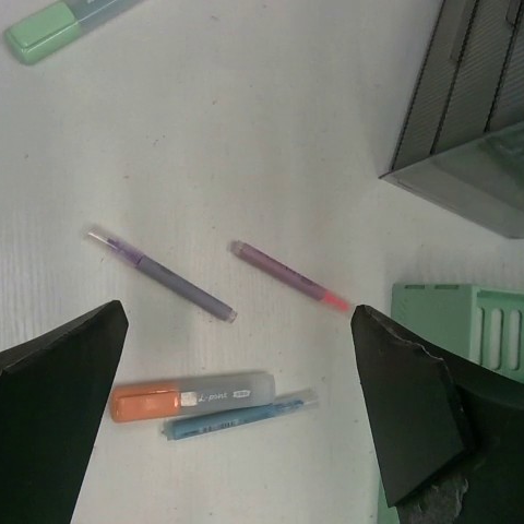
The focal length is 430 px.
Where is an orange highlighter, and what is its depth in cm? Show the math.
Location: (198, 395)
Edges: (190, 377), (194, 414)
Apparent span = √((194 - 190)² + (414 - 377)²) = 37 px
Physical span ≈ 2.6 cm
Distance from the camera = focal length · physical span / apparent span = 430 · 2.6 / 37 = 30.2 cm
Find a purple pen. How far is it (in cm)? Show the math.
Location: (120, 248)
Edges: (90, 230), (234, 319)
Apparent span = √((234 - 90)² + (319 - 230)²) = 169 px
Physical span ≈ 12.0 cm
Distance from the camera = focal length · physical span / apparent span = 430 · 12.0 / 169 = 30.5 cm
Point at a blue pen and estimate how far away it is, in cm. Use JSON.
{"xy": [193, 426], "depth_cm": 30.5}
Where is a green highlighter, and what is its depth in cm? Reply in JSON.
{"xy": [55, 26], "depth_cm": 28.1}
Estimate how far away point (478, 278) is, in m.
0.403
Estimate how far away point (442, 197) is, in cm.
37.3
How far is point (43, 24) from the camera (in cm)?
27.7
